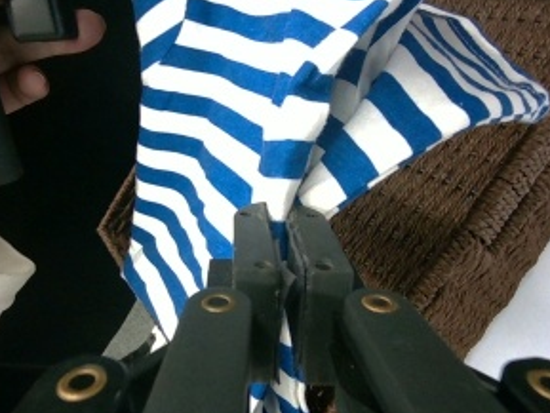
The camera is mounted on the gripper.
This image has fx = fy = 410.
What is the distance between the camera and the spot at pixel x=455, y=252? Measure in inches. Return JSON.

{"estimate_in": 6.8}

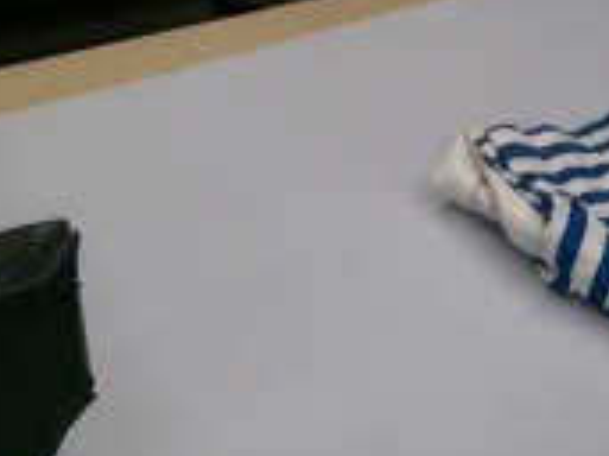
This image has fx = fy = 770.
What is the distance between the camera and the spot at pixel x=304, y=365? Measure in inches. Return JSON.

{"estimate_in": 12.3}

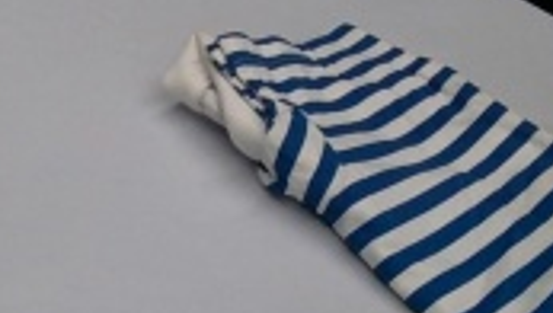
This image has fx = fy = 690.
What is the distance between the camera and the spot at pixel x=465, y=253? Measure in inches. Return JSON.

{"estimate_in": 12.8}

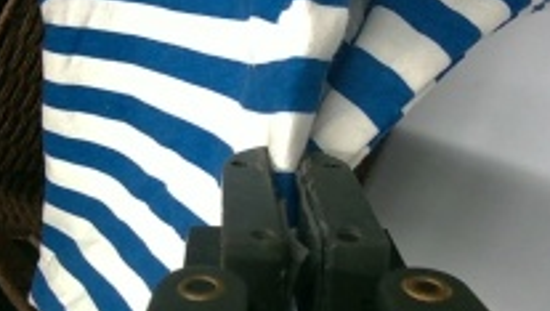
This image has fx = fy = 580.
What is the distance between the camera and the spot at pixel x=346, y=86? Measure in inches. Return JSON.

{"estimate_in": 5.1}

